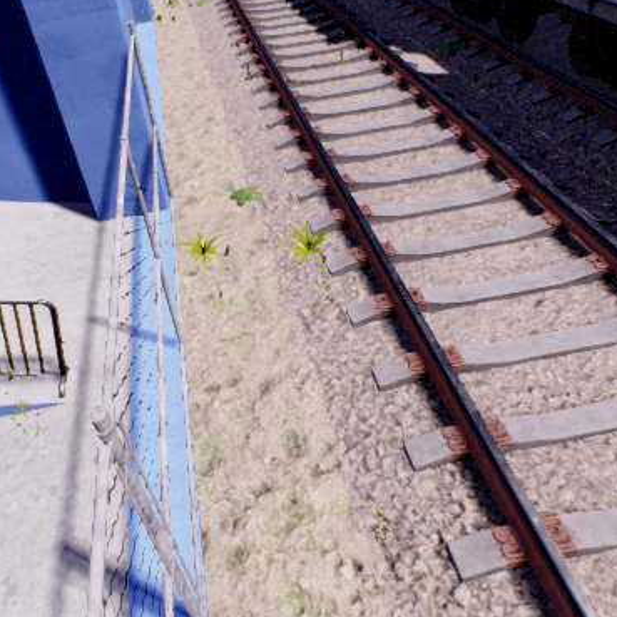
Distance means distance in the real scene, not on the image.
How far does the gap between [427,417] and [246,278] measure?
2493 mm

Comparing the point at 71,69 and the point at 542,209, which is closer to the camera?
the point at 71,69

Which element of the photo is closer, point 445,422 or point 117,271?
point 117,271

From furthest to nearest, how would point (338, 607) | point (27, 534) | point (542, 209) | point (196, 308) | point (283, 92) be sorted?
1. point (283, 92)
2. point (542, 209)
3. point (196, 308)
4. point (27, 534)
5. point (338, 607)

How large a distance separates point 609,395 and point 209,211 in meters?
4.75

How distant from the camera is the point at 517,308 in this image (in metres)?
5.17

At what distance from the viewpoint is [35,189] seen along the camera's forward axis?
671 centimetres

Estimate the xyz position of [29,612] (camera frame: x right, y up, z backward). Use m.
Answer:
(-1.81, -1.96, -3.30)

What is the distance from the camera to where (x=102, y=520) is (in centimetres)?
158

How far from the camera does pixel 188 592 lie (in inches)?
111

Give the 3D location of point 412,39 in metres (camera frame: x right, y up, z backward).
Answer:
(2.10, 5.67, -11.46)

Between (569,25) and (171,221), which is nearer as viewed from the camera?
(171,221)

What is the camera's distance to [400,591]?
3.46 m

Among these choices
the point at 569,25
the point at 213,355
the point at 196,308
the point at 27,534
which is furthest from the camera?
the point at 569,25

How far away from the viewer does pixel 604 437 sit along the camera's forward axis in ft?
13.7

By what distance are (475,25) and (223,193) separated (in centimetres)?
747

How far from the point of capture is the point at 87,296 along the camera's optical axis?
5603mm

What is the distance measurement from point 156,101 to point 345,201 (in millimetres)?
5431

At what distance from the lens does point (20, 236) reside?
6192 mm

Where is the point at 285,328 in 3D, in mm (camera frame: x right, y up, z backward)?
(-258, -189, -5215)

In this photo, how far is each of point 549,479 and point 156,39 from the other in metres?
13.2

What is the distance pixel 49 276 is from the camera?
5.73 metres

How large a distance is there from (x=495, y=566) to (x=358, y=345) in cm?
207
